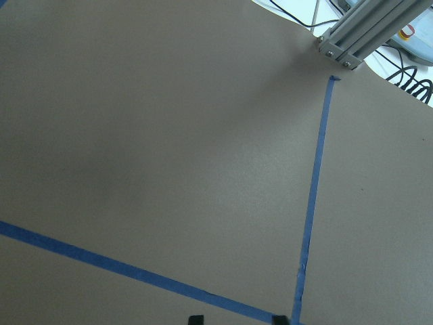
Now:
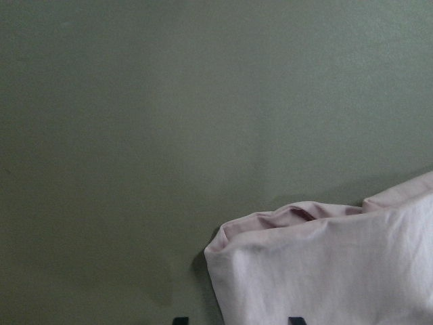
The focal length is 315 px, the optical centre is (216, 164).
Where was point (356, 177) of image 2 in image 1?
out of view
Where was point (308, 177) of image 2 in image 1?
out of view
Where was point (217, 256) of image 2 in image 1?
out of view
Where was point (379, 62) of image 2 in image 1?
out of view
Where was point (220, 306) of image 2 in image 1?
out of view
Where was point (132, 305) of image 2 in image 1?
out of view
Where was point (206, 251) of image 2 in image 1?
out of view
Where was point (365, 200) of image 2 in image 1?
out of view
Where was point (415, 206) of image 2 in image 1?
out of view
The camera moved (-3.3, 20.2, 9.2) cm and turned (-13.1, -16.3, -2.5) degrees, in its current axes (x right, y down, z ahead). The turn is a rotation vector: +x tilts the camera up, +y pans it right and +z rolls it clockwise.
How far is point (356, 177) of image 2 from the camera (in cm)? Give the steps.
Same point in image 1: out of view, so can't triangulate
Depth ≈ 19.9 cm
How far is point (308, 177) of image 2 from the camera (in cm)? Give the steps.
Same point in image 1: out of view, so can't triangulate
Depth ≈ 19.6 cm
